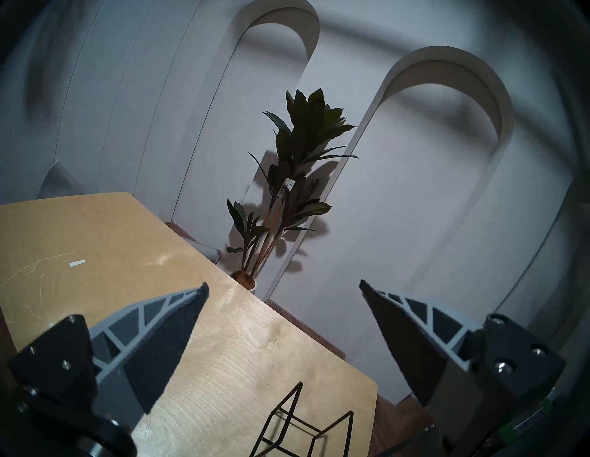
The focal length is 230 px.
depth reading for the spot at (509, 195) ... 3.4 feet
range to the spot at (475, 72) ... 3.6 feet
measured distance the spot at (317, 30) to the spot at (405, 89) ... 2.6 feet
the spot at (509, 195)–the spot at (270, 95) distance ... 5.6 feet
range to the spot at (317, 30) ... 4.7 feet
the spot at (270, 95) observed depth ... 5.4 feet
